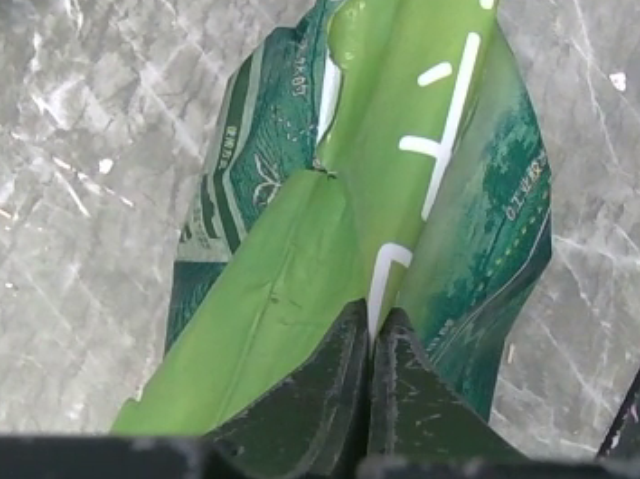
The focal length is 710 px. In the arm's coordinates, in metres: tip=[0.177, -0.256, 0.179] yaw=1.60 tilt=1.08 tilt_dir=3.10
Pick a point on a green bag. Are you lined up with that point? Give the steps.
Green bag: at (429, 125)
Going straight down, the gripper lands at: (346, 350)
Offset right in the image ≈ 0.008 m
Offset up in the image ≈ 0.041 m
Image right, in the arm's axes = (cos(yaw), sin(yaw)) = (cos(1.60), sin(1.60)) = (-0.029, 1.000)
Image up, in the arm's axes = (-sin(yaw), cos(yaw)) = (-1.000, -0.029)
Move = offset right × image right + offset up × image up = 0.008 × (-0.029, 1.000) + 0.041 × (-1.000, -0.029) = (-0.041, 0.007) m
Target = tip + move = (0.177, -0.256) + (-0.041, 0.007) = (0.136, -0.249) m
Length of the move = √((-0.041)² + 0.007²) = 0.042 m
Lined up (within 0.02 m)? 0.042 ≥ 0.02, so no
